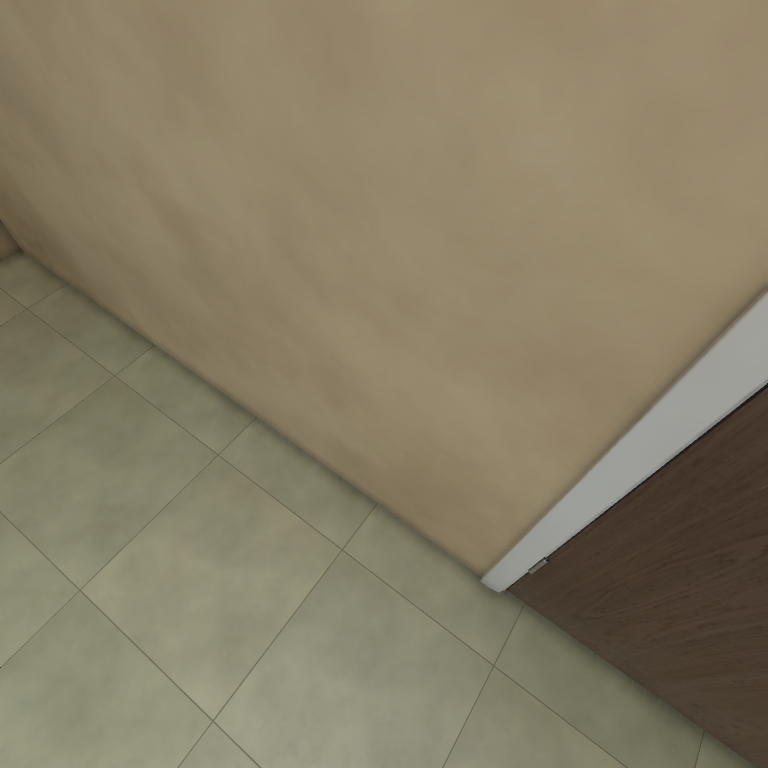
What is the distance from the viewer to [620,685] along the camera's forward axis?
3.446ft

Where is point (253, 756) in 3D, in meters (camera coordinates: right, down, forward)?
(-0.252, 0.720, 0.946)

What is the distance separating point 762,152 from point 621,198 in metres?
0.091

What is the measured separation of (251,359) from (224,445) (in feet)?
1.093

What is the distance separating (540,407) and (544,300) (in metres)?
0.167

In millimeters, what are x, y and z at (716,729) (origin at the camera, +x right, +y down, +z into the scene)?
(658, 684, 968)

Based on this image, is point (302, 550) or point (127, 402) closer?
point (302, 550)

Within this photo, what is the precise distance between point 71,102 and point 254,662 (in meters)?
1.100

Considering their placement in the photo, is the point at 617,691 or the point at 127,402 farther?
the point at 127,402

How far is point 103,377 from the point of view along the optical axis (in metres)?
1.403

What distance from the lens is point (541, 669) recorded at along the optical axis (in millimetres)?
1058

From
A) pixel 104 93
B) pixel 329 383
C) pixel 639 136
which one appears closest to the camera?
pixel 639 136

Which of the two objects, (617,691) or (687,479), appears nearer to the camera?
(687,479)

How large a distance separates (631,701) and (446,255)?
1.056m

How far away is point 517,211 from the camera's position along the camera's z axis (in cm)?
45.1

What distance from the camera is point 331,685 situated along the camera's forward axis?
1.019 m

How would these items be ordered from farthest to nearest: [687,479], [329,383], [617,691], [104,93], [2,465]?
[2,465], [617,691], [329,383], [104,93], [687,479]

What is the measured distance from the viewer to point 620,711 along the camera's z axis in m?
1.024

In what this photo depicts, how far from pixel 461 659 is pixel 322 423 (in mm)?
595

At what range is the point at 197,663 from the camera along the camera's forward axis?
3.366ft

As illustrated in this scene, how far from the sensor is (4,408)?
132.9 centimetres

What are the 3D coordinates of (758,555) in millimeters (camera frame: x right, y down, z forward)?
(440, 201, 574)

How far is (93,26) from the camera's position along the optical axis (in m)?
0.634
